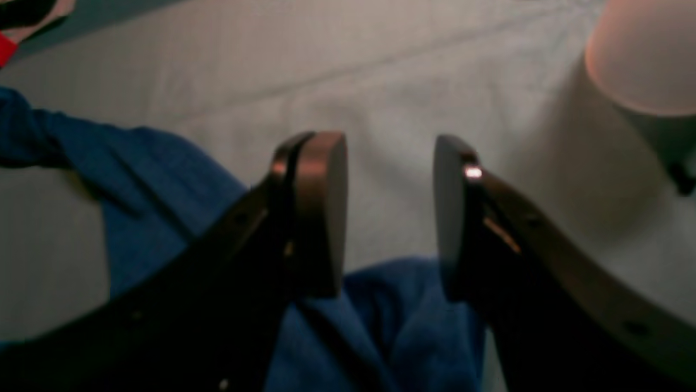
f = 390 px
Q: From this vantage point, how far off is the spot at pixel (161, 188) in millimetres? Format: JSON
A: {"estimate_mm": 265}
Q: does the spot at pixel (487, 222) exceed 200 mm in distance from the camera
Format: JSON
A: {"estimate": false}
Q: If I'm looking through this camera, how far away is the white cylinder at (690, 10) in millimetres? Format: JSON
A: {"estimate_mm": 145}
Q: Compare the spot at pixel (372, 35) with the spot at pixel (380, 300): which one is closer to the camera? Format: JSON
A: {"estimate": "spot at pixel (380, 300)"}
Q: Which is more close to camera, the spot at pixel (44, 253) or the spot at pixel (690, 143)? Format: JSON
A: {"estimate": "spot at pixel (690, 143)"}
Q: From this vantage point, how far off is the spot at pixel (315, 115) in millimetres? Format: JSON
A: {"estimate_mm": 262}
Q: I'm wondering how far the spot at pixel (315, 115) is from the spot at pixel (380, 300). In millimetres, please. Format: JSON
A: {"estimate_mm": 132}
